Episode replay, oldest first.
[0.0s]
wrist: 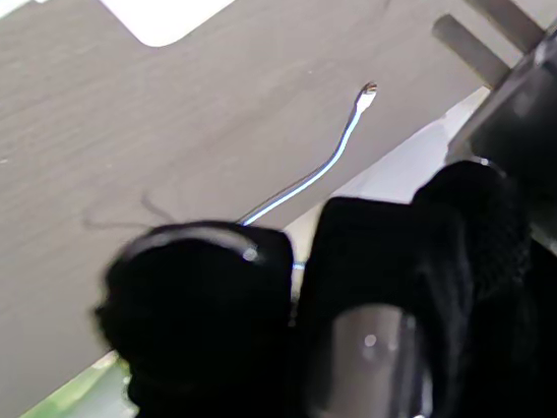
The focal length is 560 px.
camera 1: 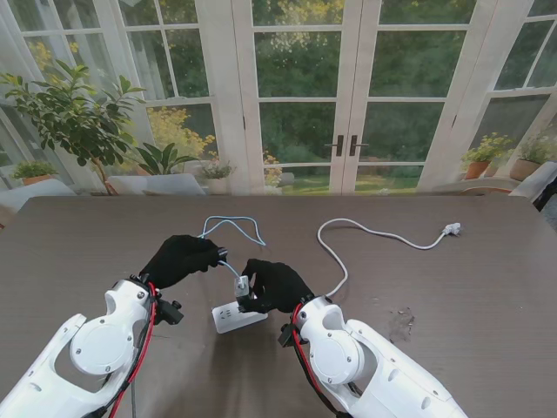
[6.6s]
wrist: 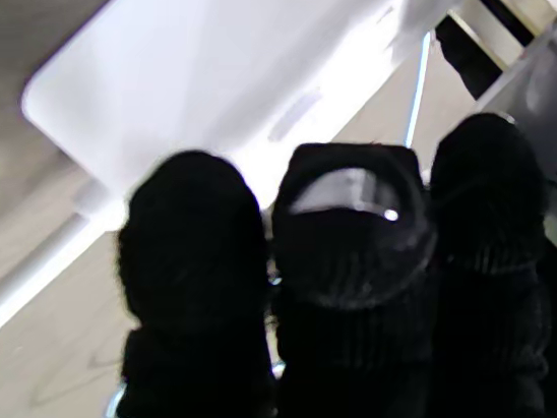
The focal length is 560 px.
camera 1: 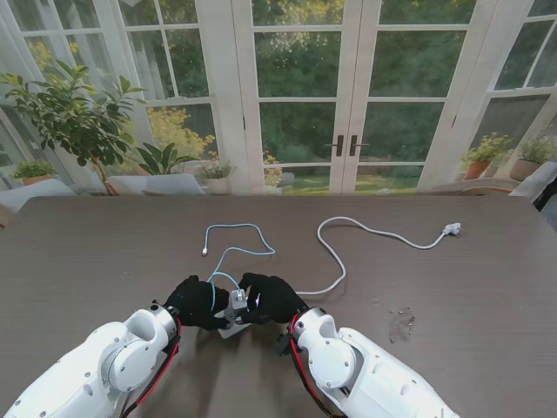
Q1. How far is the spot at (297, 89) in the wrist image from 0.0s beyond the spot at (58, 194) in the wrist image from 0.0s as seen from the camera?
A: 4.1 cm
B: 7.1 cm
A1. B

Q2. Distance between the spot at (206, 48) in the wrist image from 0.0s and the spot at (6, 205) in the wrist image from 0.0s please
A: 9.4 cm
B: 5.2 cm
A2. A

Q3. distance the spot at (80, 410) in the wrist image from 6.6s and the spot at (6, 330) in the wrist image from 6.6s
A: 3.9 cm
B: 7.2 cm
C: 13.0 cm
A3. C

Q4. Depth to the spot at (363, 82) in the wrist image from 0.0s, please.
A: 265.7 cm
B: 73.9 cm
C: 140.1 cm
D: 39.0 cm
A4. D

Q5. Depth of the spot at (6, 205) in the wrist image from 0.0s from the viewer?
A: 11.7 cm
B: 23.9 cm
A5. B

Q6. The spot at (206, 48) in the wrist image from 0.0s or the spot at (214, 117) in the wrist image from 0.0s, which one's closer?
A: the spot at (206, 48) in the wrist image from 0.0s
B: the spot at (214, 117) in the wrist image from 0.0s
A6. A

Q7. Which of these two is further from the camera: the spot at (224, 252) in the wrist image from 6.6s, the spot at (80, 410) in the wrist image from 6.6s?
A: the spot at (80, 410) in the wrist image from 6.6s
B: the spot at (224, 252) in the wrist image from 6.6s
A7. A

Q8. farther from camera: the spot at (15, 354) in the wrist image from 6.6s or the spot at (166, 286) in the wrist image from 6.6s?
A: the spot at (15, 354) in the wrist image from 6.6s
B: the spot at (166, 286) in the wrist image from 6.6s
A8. A

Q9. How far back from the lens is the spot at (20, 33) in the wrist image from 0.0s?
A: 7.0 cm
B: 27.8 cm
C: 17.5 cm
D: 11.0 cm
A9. C

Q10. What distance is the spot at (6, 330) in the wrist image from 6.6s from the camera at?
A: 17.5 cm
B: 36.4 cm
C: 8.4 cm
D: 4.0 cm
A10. A

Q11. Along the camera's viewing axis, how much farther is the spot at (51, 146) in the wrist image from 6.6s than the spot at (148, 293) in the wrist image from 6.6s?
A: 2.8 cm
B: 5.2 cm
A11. B

